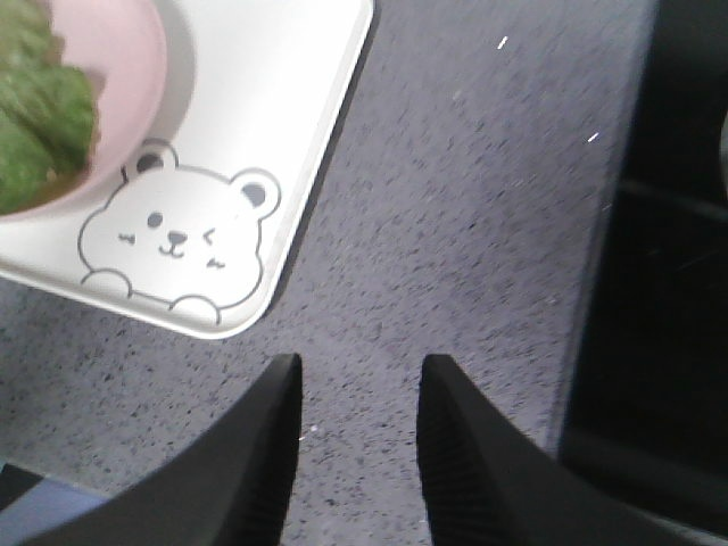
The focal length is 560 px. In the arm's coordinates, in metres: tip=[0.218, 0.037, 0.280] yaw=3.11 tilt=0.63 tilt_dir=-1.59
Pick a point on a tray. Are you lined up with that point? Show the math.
Tray: at (178, 243)
Spot straight below the gripper: (360, 402)
Offset right in the picture ≈ -0.114 m
Offset up in the picture ≈ 0.092 m
Picture right, in the arm's axes = (cos(yaw), sin(yaw)) = (cos(3.11), sin(3.11)) = (-1.000, 0.032)
Picture up, in the arm's axes = (-sin(yaw), cos(yaw)) = (-0.032, -1.000)
Move = offset right × picture right + offset up × picture up = -0.114 × (-1.000, 0.032) + 0.092 × (-0.032, -1.000) = (0.111, -0.096) m
Goal = tip + move = (0.218, 0.037) + (0.111, -0.096) = (0.329, -0.059) m
Length of the move = √(0.111² + (-0.096)²) = 0.147 m
Lined up (within 0.02 m)? 0.147 ≥ 0.02, so no
